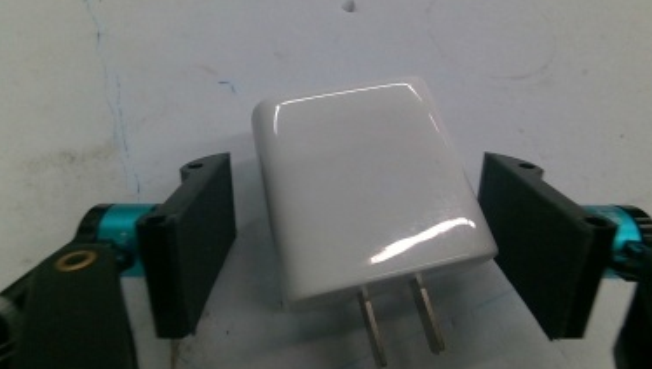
### Say which is more distant from the camera: the white plug-in adapter at x=368, y=183 or the point at x=161, y=148.
The point at x=161, y=148

### Give me the depth of the point at x=422, y=342. No need to be exact.
10cm

### Order the point at x=124, y=122 and the point at x=461, y=253 by distance to the camera: which is closest?
The point at x=461, y=253

### In three-dimensional space, how far apart are the white plug-in adapter at x=368, y=183 and the point at x=422, y=342? No need to be exact.
4cm

### The point at x=525, y=138 is less than 8.4cm from camera, true? Yes or no?
No

### i need the depth for the point at x=103, y=232
No need to be exact.
7cm

### How far is the point at x=497, y=7 from where the picture was taken? No need to be exact.
15cm

### Distance, the point at x=124, y=122 to the point at x=103, y=232? No need to be exact.
6cm

